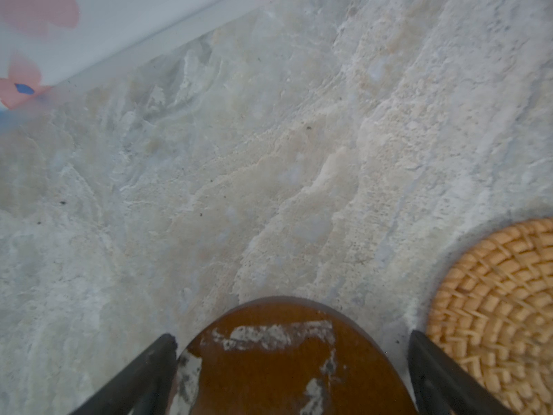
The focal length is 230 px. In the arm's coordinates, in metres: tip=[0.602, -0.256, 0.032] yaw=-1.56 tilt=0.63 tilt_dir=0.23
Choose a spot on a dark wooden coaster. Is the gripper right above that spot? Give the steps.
Dark wooden coaster: at (276, 374)
Spot straight below the gripper: (285, 347)
Gap right in the picture ≈ -0.001 m
Gap up in the picture ≈ -0.004 m
Picture right, in the arm's axes = (cos(yaw), sin(yaw)) = (cos(-1.56), sin(-1.56)) = (0.011, -1.000)
Picture up, in the arm's axes = (-sin(yaw), cos(yaw)) = (1.000, 0.011)
Move = gap right · picture right + gap up · picture up = -0.001 · (0.011, -1.000) + (-0.004) · (1.000, 0.011) = (-0.004, 0.001) m
New position = tip + move = (0.602, -0.256) + (-0.004, 0.001) = (0.598, -0.255) m
Distance to move = √((-0.004)² + 0.001²) = 0.004 m
Lined up (within 0.02 m)? 0.004 < 0.02, so yes
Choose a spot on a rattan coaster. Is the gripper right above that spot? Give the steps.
Rattan coaster: at (535, 315)
Spot straight below the gripper: (285, 347)
Gap right in the picture ≈ 0.097 m
Gap up in the picture ≈ 0.012 m
Picture right, in the arm's axes = (cos(yaw), sin(yaw)) = (cos(-1.56), sin(-1.56)) = (0.011, -1.000)
Picture up, in the arm's axes = (-sin(yaw), cos(yaw)) = (1.000, 0.011)
Move = gap right · picture right + gap up · picture up = 0.097 · (0.011, -1.000) + 0.012 · (1.000, 0.011) = (0.013, -0.097) m
New position = tip + move = (0.602, -0.256) + (0.013, -0.097) = (0.615, -0.353) m
Distance to move = √(0.013² + (-0.097)²) = 0.098 m
Lined up (within 0.02 m)? 0.098 ≥ 0.02, so no
